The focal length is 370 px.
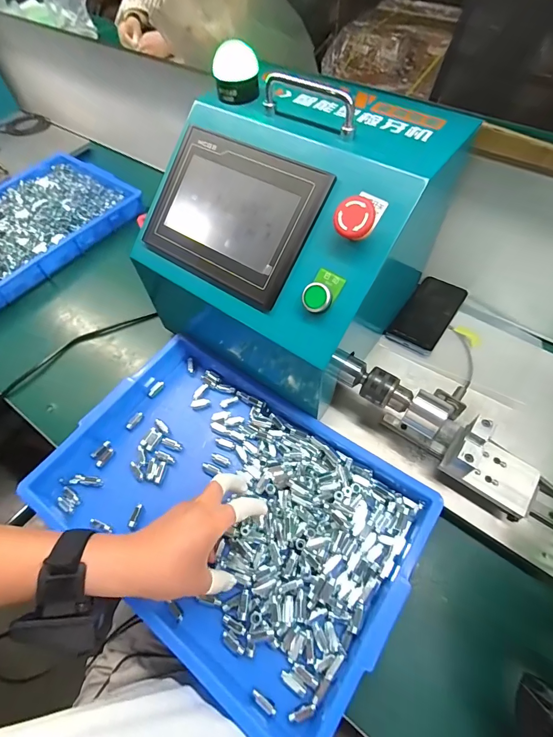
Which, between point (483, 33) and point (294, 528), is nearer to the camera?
point (294, 528)

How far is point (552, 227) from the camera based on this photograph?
0.647 m

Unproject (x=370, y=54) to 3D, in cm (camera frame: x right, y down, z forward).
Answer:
(54.3, -182.5, 213.2)

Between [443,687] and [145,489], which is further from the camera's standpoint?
[145,489]

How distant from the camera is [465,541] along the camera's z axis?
0.440 meters

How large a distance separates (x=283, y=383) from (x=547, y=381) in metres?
0.362

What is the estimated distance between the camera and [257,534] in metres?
0.429

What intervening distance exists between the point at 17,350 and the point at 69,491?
1.260 feet

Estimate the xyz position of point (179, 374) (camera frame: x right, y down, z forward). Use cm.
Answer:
(-15.1, 0.9, 56.8)

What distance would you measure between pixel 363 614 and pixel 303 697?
9.4cm

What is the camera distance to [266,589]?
403 millimetres

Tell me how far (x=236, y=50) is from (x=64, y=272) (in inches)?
20.21

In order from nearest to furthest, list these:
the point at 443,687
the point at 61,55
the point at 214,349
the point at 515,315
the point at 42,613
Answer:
the point at 42,613
the point at 443,687
the point at 214,349
the point at 515,315
the point at 61,55

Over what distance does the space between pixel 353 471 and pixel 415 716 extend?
247 mm

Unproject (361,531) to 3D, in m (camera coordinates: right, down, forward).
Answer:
(0.100, 0.191, 0.432)

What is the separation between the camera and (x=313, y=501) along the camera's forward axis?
43.5 cm

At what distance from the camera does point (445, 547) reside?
0.454 meters

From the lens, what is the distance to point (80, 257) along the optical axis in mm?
730

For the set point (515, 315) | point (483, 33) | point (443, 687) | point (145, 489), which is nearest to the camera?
point (443, 687)

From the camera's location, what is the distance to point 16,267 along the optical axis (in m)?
0.675

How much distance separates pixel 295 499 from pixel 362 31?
9.055ft

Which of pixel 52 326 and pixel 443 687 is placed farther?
pixel 52 326

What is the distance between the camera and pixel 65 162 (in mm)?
861
